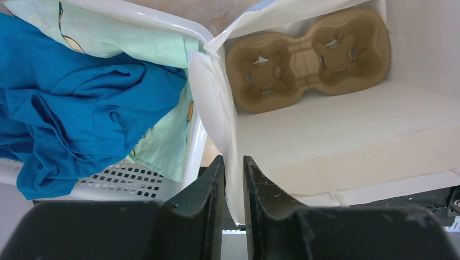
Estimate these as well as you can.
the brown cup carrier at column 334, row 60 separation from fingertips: 20 centimeters.
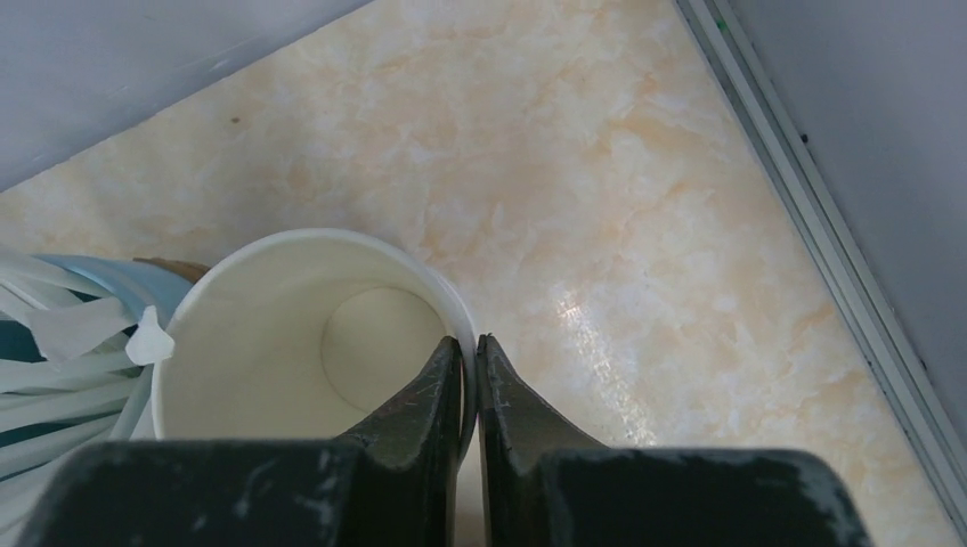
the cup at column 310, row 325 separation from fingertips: 7 centimeters.
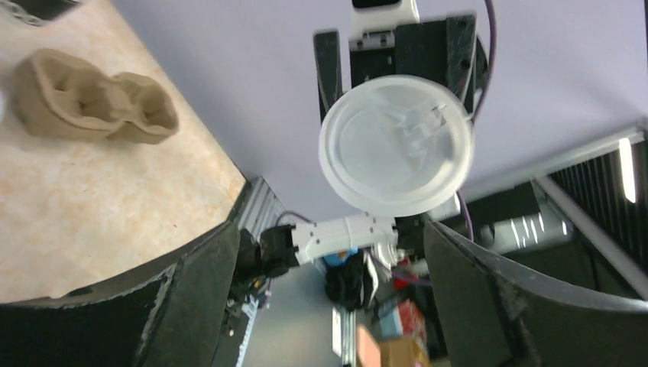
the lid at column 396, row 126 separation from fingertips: 8 centimeters.
